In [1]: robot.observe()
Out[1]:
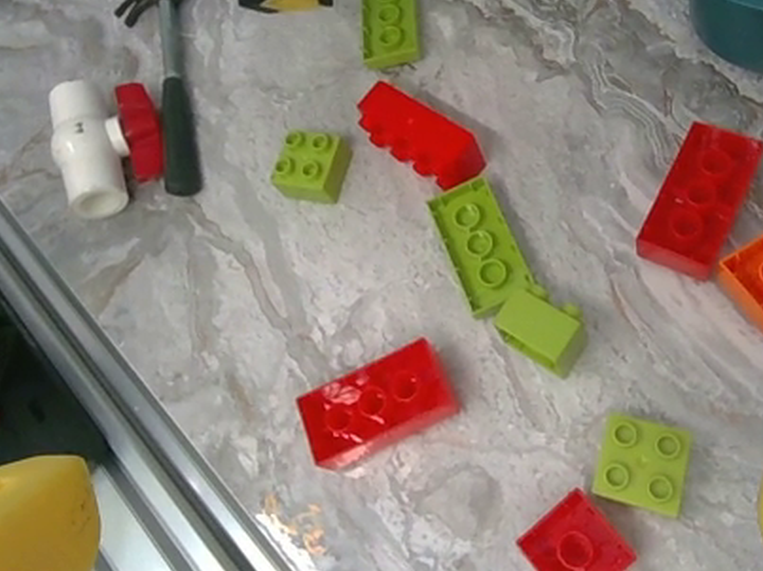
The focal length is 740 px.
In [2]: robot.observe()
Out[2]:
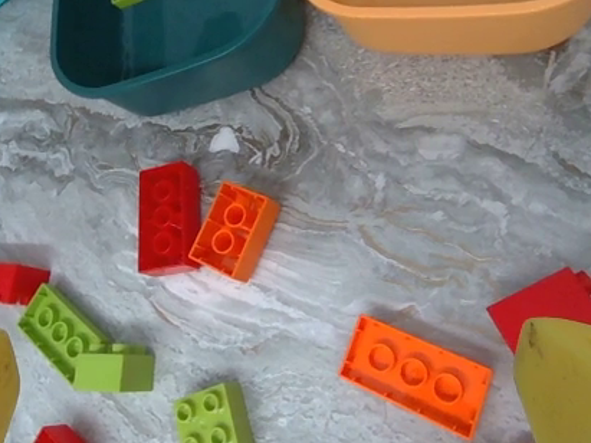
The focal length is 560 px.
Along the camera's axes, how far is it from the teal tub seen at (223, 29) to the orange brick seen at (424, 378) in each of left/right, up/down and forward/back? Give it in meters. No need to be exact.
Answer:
right: 0.10, down: 0.19 and back: 0.14
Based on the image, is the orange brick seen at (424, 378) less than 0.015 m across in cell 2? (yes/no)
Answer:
no
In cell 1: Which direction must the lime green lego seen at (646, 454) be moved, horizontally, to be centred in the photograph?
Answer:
left
